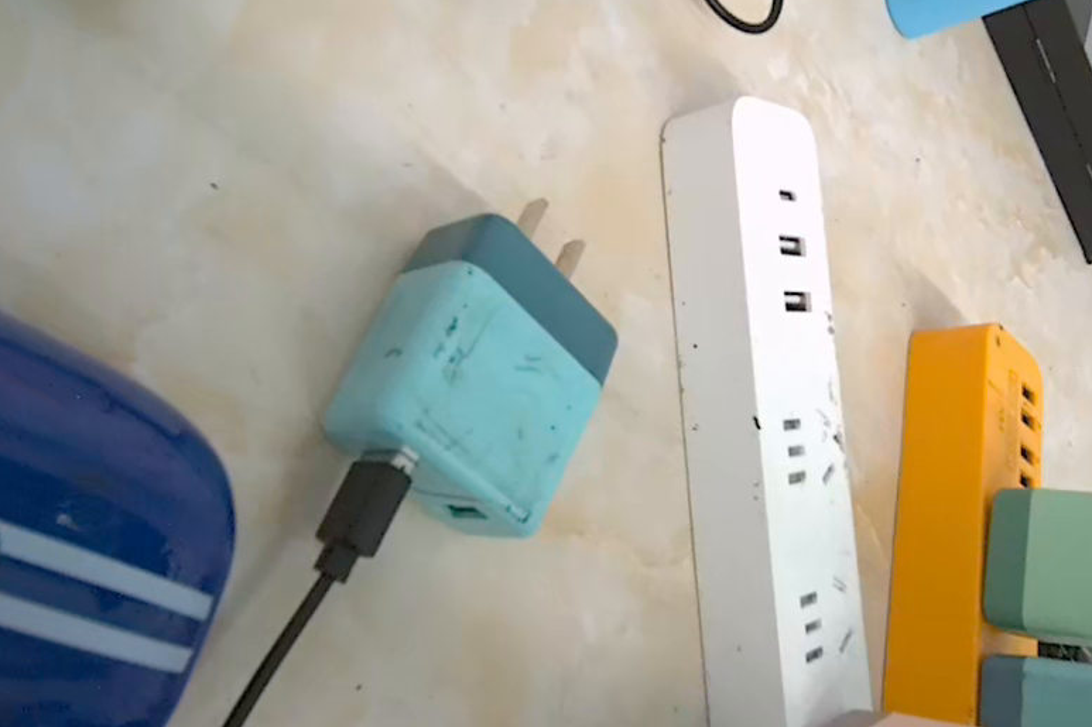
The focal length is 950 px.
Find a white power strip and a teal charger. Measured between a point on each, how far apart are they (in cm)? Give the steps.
White power strip: at (739, 158), depth ≈ 24.1 cm
Teal charger: at (485, 352), depth ≈ 17.1 cm
Gap in the image plane ≈ 6.6 cm
Depth gap = 24.1 − 17.1 = 7.0 cm
Distance = √(gap in the image plane² + depth gap²) = √(6.6² + 7.0²) = 9.6 cm
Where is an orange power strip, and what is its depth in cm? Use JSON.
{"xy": [975, 441], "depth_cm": 31.9}
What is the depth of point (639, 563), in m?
0.23
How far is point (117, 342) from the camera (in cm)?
15.0
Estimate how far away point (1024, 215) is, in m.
0.46
